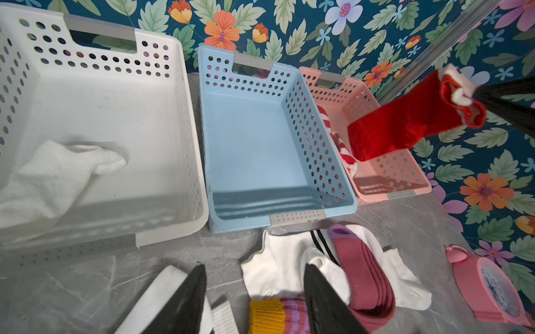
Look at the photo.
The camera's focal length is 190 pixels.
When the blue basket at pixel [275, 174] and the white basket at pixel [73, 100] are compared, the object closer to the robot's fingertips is the blue basket.
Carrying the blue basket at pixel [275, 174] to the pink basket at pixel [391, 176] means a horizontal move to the right in the frame.
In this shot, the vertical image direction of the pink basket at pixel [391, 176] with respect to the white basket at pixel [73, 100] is down.
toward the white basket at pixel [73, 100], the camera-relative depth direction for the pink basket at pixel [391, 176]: closer
